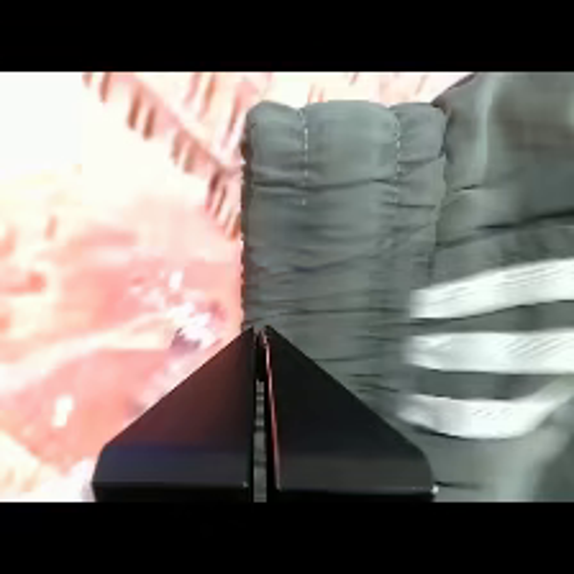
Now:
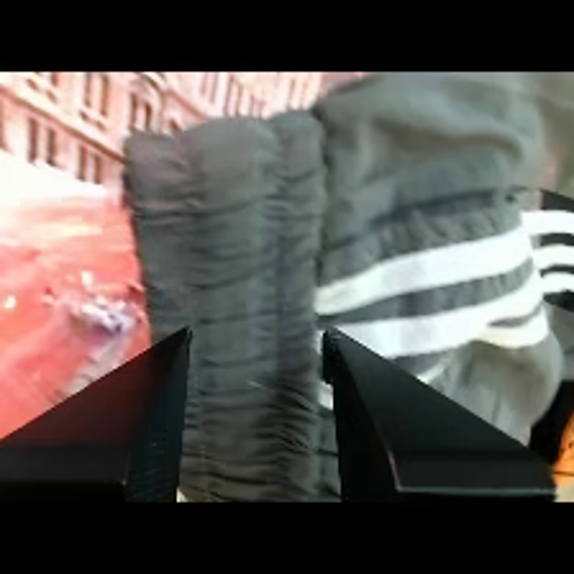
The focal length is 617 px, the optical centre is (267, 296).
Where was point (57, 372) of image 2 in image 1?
[136, 369]
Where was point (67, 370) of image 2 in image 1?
[146, 369]
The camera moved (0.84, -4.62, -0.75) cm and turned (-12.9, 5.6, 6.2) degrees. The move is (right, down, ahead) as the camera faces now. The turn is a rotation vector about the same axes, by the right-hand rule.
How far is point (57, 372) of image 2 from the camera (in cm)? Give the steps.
In image 1: (136, 369)
Lens distortion: small
With the camera's turn undone = (136, 369) rotated by (12.9, -5.6, -6.2) degrees = (73, 247)
Parallax in y = 247 - 372 = -125 px
Pixels from centre = 247 - 296 = -49 px
Depth = (focal length * move down - pixels from centre * move ahead) / parallax = (617 * (-4.62) - (-49) * (-0.75)) / (-125) = (-2850.54 - 36.75) / (-125) = -2887.29 / (-125) = 23.1 cm
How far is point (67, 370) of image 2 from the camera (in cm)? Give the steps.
In image 1: (146, 369)
Lens distortion: small
With the camera's turn undone = (146, 369) rotated by (12.9, -5.6, -6.2) degrees = (84, 246)
Parallax in y = 246 - 370 = -124 px
Pixels from centre = 246 - 296 = -50 px
Depth = (focal length * move down - pixels from centre * move ahead) / parallax = (617 * (-4.62) - (-50) * (-0.75)) / (-124) = (-2850.54 - 37.5) / (-124) = -2888.04 / (-124) = 23.3 cm
